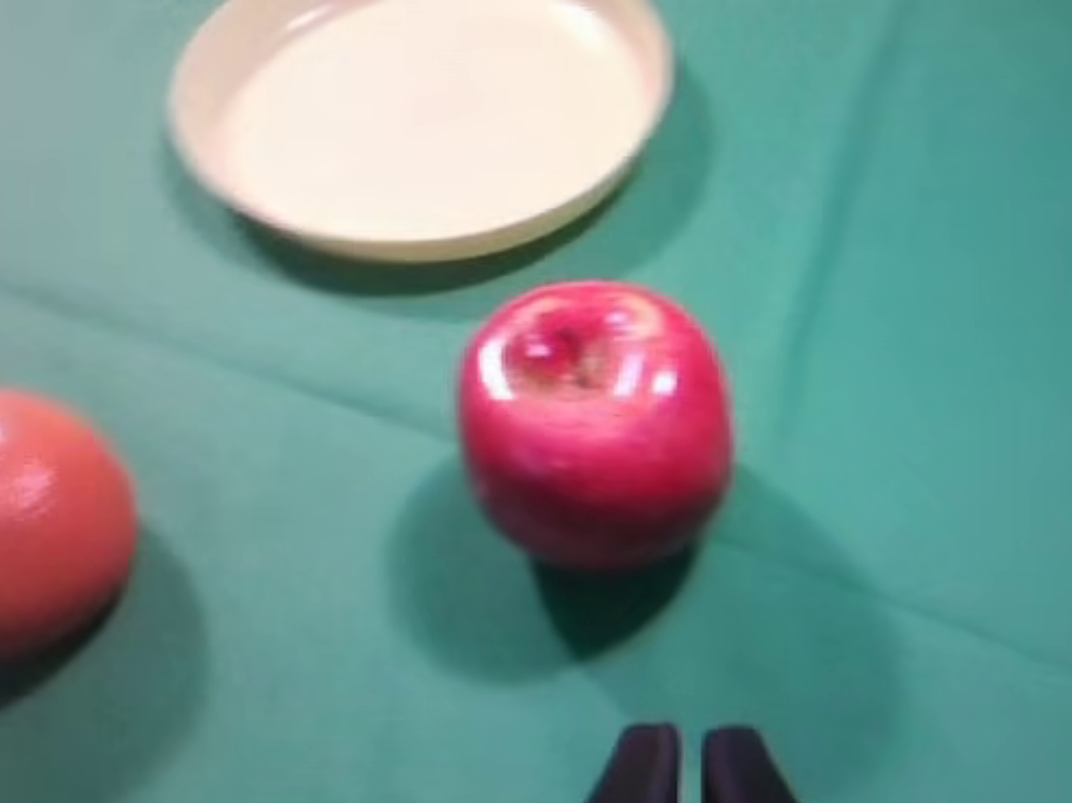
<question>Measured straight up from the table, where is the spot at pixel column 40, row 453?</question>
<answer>Approx. 47 millimetres</answer>
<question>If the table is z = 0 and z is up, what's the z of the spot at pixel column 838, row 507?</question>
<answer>Approx. 0 millimetres</answer>
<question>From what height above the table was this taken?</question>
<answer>Approx. 282 millimetres</answer>
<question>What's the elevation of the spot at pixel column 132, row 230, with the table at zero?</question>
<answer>Approx. 0 millimetres</answer>
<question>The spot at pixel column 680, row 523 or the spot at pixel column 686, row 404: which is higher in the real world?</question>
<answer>The spot at pixel column 686, row 404</answer>
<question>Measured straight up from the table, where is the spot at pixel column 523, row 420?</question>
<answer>Approx. 68 millimetres</answer>
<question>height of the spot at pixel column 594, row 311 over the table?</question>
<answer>Approx. 69 millimetres</answer>
